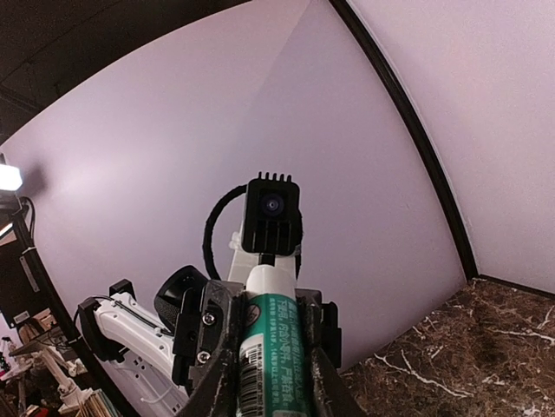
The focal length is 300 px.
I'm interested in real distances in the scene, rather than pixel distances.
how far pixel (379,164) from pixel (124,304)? Approx. 615 mm.
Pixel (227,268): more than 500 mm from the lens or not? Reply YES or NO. YES.
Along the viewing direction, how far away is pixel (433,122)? Approx. 632 mm.
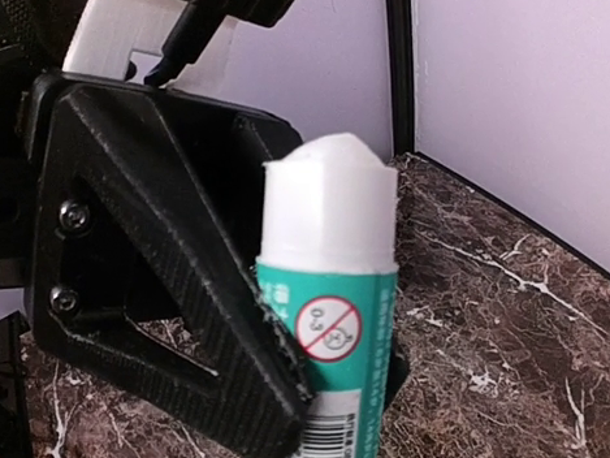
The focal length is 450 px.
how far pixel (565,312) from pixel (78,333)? Approx. 516 mm.
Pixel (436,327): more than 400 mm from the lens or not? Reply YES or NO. YES.
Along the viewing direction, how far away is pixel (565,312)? Approx. 455 mm.
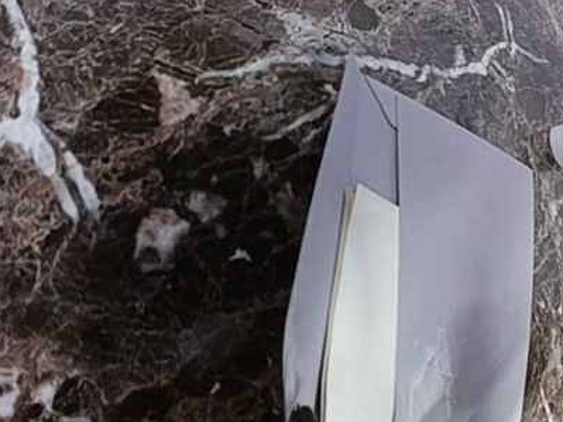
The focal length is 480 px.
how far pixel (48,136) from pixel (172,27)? Approx. 47 mm.
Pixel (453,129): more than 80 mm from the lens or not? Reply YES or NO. YES.
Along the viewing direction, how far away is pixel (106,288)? Approx. 107 mm.
